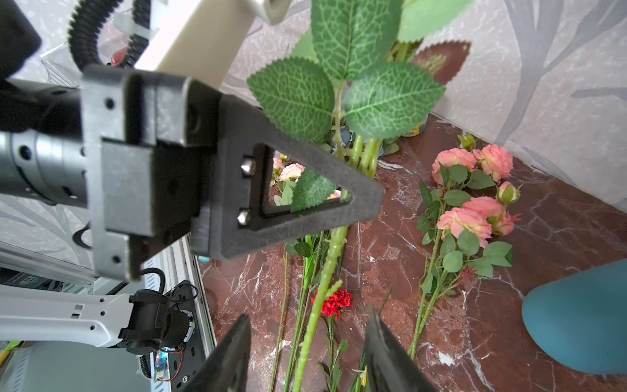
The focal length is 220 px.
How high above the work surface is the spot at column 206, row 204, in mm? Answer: 381 millimetres
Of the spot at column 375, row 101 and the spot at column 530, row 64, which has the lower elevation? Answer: the spot at column 530, row 64
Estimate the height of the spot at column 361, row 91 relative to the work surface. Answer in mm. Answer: 385 millimetres
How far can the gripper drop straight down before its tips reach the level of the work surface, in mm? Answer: 341 millimetres
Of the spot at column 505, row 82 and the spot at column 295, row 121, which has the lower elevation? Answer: the spot at column 505, row 82
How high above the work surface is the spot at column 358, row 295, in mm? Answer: 0 millimetres
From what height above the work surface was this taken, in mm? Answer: 444 millimetres
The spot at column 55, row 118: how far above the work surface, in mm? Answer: 418 millimetres
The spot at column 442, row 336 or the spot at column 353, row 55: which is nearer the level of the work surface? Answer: the spot at column 442, row 336
